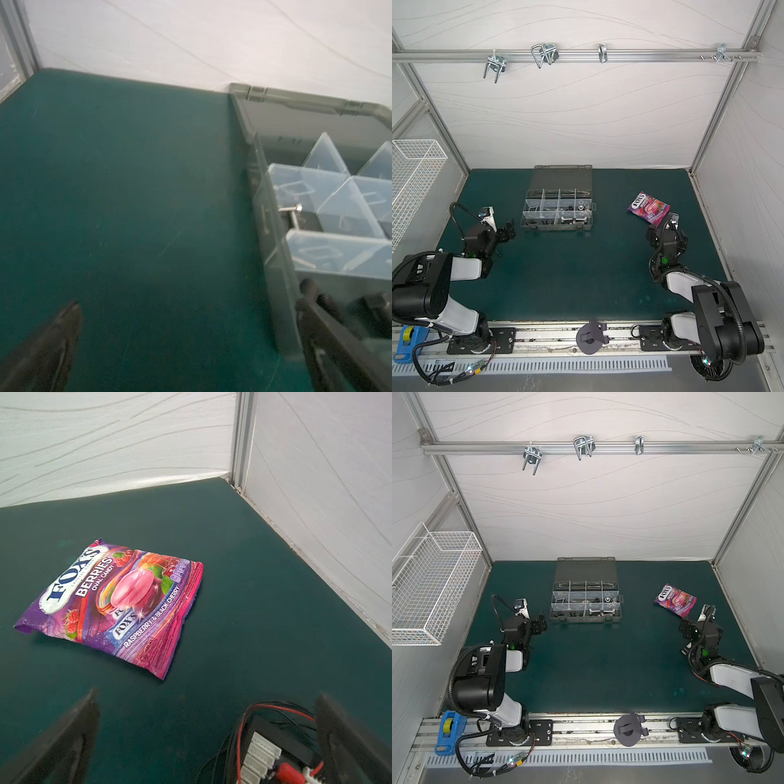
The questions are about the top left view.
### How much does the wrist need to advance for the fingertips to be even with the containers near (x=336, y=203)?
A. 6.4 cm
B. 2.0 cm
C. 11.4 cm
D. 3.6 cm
C

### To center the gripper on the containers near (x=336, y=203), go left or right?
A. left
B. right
B

